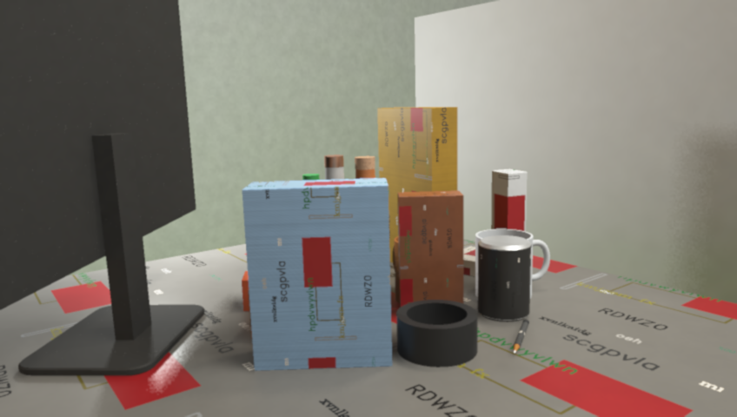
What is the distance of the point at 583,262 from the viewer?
1213 mm

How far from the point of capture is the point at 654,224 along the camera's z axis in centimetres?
107.9

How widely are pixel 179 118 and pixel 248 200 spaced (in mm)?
421

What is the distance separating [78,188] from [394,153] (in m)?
0.56

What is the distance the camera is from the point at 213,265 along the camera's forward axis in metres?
1.14

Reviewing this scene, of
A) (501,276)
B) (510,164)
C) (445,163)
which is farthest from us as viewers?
(510,164)

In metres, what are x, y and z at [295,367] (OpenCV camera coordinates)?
(-0.087, 0.190, 0.684)

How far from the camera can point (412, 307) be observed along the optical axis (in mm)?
745

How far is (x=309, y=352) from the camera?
2.232ft

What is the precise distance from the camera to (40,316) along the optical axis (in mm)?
887

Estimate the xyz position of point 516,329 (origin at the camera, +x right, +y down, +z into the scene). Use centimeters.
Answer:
(20.2, 16.5, 78.3)

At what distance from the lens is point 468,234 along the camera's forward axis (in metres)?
1.48

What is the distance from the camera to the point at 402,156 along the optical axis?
1041 mm

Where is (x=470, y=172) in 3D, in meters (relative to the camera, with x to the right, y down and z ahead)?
(0.256, -0.091, 1.442)

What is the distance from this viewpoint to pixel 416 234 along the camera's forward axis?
0.81 m

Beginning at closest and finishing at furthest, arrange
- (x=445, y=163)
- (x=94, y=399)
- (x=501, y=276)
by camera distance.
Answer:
(x=94, y=399) → (x=501, y=276) → (x=445, y=163)

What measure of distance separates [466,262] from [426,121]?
0.26m

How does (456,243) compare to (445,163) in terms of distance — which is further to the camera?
(445,163)

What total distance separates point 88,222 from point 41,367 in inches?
7.10

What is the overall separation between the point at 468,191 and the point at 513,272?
67.7 centimetres

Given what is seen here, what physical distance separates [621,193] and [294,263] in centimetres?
74.8

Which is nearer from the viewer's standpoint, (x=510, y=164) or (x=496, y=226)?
(x=496, y=226)
